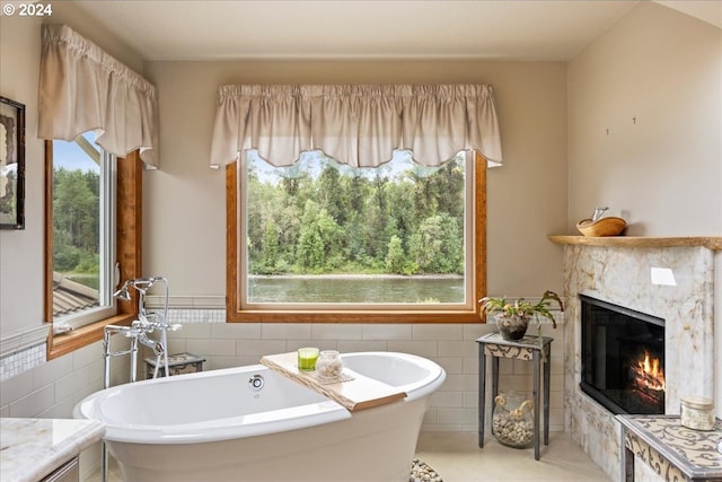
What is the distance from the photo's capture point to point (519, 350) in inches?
128

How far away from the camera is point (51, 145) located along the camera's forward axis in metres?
2.60

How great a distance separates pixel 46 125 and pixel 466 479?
9.37 feet

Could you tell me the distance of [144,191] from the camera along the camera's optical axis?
3.60 m

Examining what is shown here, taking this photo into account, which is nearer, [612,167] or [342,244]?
[612,167]

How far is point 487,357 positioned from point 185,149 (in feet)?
8.33

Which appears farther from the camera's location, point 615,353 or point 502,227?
point 502,227

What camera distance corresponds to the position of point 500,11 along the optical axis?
111 inches

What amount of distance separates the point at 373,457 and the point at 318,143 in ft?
6.60

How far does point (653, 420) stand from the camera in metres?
2.02

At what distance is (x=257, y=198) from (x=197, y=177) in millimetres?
429

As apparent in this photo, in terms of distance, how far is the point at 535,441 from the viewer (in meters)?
3.19

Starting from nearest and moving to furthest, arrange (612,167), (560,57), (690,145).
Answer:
1. (690,145)
2. (612,167)
3. (560,57)

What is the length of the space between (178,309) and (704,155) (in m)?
3.18

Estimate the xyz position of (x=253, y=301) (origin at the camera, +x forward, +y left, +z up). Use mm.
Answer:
(3738, 770, -436)

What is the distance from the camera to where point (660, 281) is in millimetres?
2467

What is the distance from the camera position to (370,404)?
91.9 inches

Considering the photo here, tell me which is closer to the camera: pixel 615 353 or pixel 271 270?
pixel 615 353

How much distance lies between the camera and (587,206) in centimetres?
335

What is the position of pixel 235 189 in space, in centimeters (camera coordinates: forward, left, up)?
(364, 88, 36)

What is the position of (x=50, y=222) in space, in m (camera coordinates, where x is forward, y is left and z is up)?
(2.57, 1.53, 0.09)

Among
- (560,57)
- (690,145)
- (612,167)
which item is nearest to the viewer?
(690,145)

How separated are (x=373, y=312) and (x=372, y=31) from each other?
182cm
